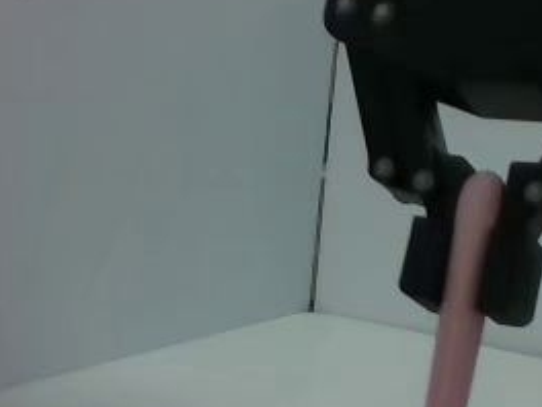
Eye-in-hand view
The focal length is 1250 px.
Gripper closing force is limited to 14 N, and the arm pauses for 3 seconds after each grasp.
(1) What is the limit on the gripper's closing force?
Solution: 14 N
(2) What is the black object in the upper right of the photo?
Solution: It is a robotic gripper with jaws.
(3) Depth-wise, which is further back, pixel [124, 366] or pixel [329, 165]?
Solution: pixel [329, 165]
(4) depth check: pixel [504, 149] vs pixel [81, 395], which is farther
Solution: pixel [504, 149]
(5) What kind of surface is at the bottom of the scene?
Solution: A plain white surface
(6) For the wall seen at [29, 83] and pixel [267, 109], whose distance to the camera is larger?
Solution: pixel [267, 109]
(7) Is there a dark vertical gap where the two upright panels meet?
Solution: Yes, a dark, narrow gap runs down between the two panels.
